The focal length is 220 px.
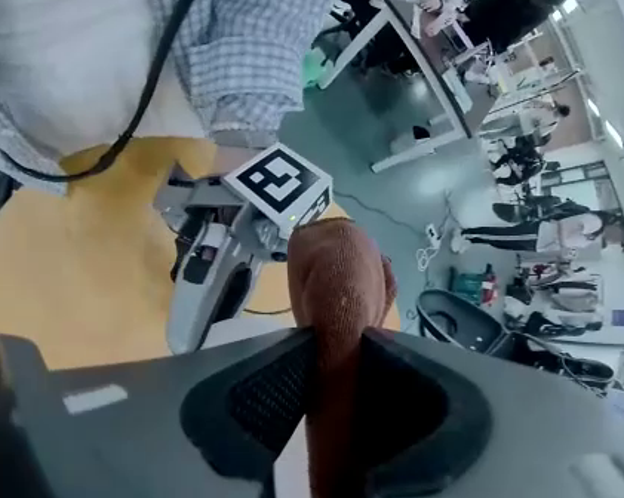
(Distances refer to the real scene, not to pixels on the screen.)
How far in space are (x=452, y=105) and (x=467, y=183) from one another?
1.99 metres

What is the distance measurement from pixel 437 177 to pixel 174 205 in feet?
7.79

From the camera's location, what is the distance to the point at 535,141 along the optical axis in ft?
7.64

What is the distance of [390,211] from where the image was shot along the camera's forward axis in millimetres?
1665

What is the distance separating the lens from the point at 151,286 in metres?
0.32

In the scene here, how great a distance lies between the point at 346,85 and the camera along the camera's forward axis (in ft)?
4.83

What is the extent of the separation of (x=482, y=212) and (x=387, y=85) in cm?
208.5

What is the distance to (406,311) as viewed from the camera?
176.7 centimetres

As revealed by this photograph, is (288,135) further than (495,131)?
No

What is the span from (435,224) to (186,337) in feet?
7.20

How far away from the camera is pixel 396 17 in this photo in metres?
0.62

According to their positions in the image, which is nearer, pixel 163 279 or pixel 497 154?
pixel 163 279

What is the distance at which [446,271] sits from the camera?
2.01 m

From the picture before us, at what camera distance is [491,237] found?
1797 millimetres

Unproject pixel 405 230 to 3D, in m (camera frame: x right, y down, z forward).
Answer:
(0.773, -0.145, 1.741)

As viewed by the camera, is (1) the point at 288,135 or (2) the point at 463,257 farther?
(2) the point at 463,257

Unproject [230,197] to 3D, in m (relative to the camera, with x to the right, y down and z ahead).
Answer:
(-0.063, -0.038, 0.166)

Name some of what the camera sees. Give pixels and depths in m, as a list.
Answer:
- folded brown cloth [337,276]: 0.112 m
